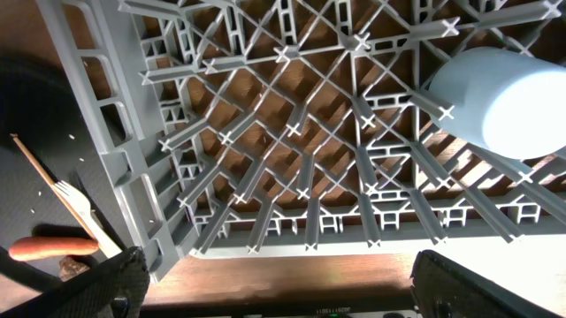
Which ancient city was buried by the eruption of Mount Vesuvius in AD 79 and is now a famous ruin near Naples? Pompeii was buried by that eruption.
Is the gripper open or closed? Open
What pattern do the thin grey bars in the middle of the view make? They cross diagonally to make a lattice of diamond shapes.
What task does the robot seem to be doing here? Loading or unloading a dish rack
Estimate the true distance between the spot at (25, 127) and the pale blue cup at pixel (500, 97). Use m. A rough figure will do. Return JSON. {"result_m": 0.49}
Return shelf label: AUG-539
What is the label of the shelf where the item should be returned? The return shelf label is AUG-539.
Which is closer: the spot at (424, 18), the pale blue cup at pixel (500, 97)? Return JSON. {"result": "pale blue cup at pixel (500, 97)"}
